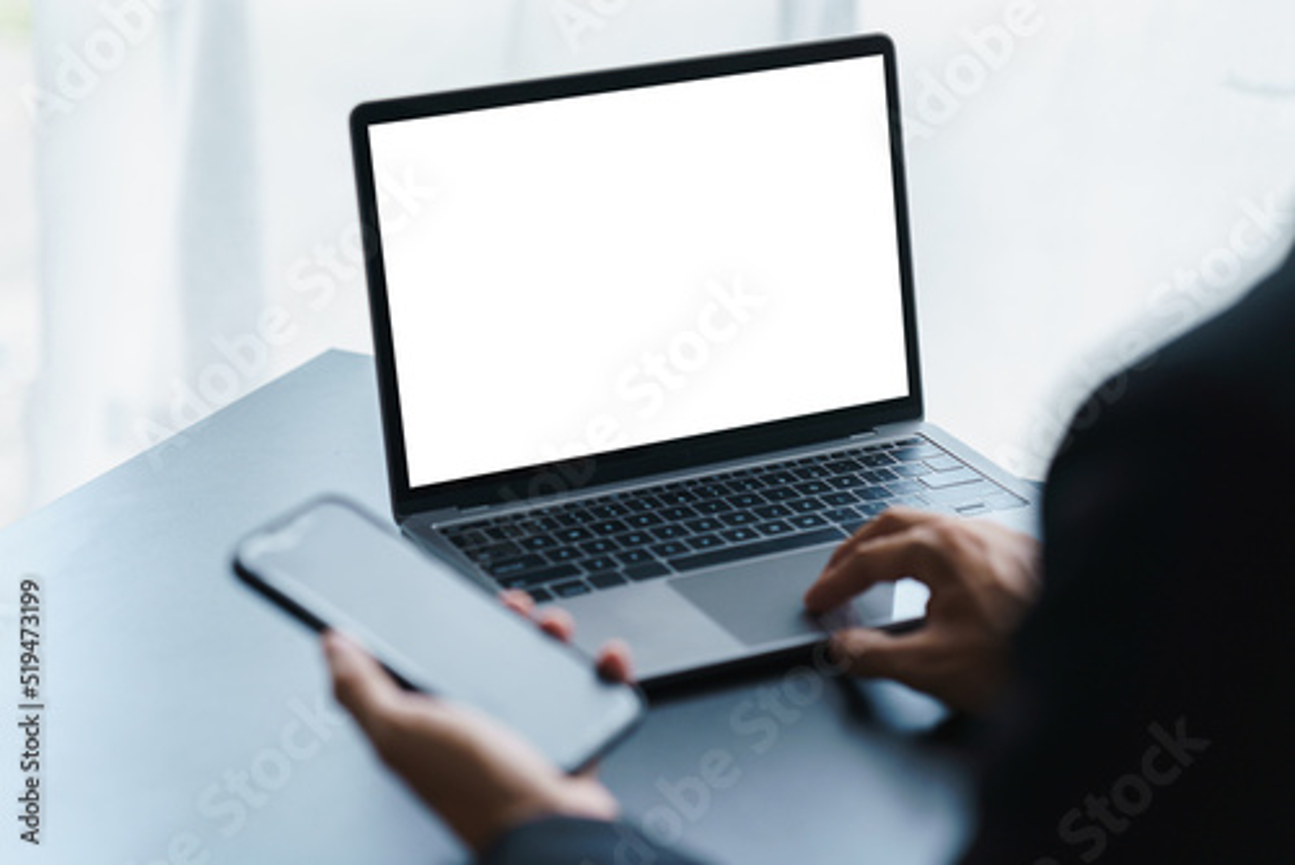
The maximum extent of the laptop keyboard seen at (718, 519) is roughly 0.25 m.
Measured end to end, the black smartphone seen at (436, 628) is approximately 0.16 m.
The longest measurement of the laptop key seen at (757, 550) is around 0.08 m.
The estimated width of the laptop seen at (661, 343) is 0.30 m.
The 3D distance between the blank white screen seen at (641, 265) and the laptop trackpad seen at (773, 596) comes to 0.20 m.
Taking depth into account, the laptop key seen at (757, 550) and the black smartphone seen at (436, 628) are 0.21 m apart.
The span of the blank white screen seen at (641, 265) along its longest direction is 0.25 m.
